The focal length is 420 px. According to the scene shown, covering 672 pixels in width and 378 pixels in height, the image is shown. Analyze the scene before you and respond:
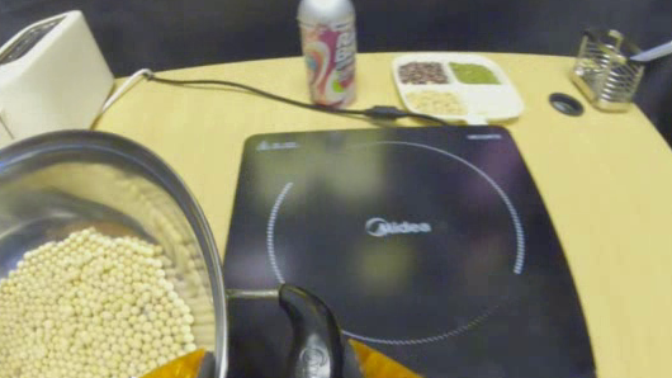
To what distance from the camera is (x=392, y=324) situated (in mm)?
259

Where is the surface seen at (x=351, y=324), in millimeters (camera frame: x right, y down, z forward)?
(13, 103, 263)

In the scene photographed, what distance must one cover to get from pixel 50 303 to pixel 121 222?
0.075 meters

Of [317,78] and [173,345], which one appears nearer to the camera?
[173,345]

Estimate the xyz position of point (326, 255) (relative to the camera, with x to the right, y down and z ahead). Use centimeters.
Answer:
(-0.6, 5.7, 30.7)

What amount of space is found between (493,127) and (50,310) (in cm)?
42.1

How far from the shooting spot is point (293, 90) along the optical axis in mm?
542

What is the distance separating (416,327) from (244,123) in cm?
35.1

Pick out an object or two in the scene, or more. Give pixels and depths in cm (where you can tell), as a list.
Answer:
- wire holder (607, 67)
- pot (12, 222): 20.6 cm
- black induction cooktop (405, 235): 31.1 cm
- divided snack tray (455, 86): 50.4 cm

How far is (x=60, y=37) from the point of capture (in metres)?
0.402

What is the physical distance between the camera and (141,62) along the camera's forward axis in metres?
0.663

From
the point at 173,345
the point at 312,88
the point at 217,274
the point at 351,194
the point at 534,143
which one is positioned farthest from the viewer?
the point at 312,88

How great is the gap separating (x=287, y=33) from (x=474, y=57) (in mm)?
319

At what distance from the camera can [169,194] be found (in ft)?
0.582

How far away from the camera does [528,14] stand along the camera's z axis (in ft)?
2.052

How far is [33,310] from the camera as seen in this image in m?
0.186

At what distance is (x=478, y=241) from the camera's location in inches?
11.83

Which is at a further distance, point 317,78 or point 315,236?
point 317,78
